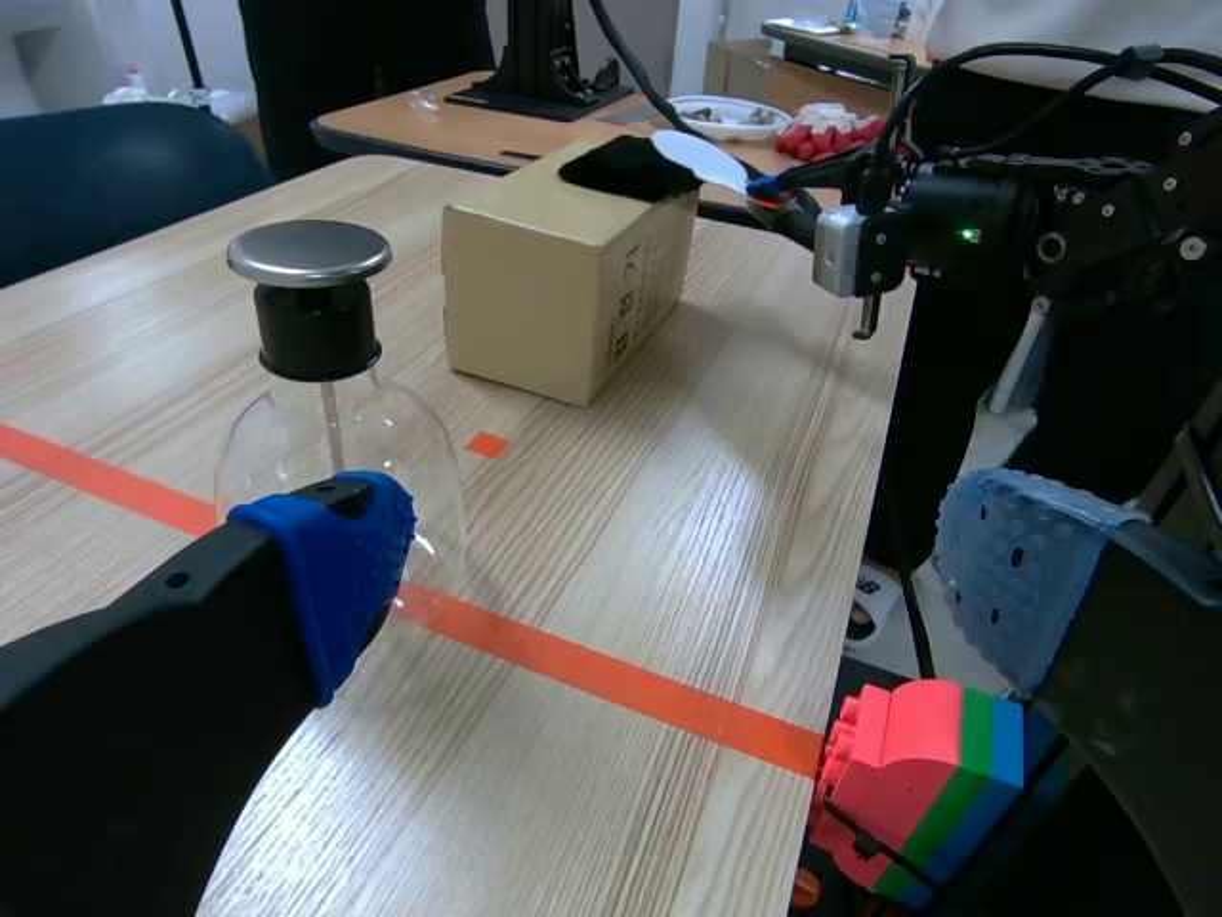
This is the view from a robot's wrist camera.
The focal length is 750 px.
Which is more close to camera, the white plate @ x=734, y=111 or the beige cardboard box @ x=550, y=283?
the beige cardboard box
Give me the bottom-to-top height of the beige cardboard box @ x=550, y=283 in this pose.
about 4 inches
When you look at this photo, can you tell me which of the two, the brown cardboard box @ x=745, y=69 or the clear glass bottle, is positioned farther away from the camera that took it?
the brown cardboard box
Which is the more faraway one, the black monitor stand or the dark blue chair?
the black monitor stand
